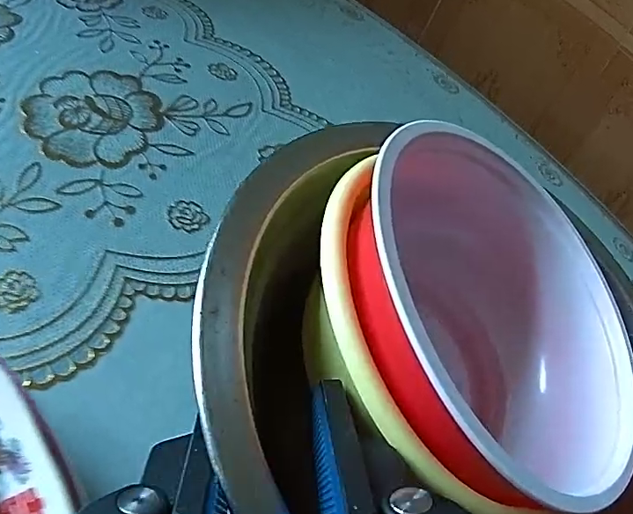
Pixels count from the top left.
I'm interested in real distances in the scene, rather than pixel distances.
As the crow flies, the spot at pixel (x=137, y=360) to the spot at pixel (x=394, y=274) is fourteen centimetres.
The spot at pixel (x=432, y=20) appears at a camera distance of one hundred sixteen centimetres.
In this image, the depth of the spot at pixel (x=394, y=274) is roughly eleven centimetres.
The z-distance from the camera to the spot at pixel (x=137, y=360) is twenty-one centimetres.
